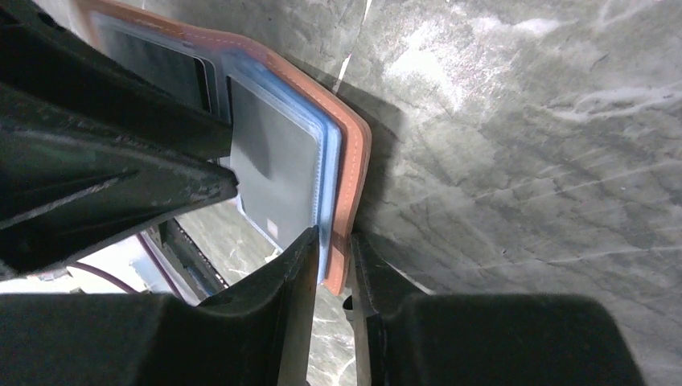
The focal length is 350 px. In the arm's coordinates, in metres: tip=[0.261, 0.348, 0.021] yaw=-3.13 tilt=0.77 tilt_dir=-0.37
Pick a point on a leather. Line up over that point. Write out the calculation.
Leather: at (207, 38)
Where the gripper would land: (333, 235)
Error right in the image: about -0.061 m
Error up in the image: about 0.073 m
Image right, in the arm's axes = (cos(yaw), sin(yaw)) = (cos(-3.13), sin(-3.13)) = (-1.000, -0.012)
Image up, in the arm's axes = (-sin(yaw), cos(yaw)) = (0.012, -1.000)
Move = error right * image right + error up * image up = -0.061 * (-1.000, -0.012) + 0.073 * (0.012, -1.000) = (0.062, -0.072) m
New position = tip + move = (0.261, 0.348) + (0.062, -0.072) = (0.323, 0.276) m
Distance to move = sqrt(0.062^2 + (-0.072)^2) = 0.095 m
Lined up already (within 0.02 m)? 0.095 >= 0.02, so no
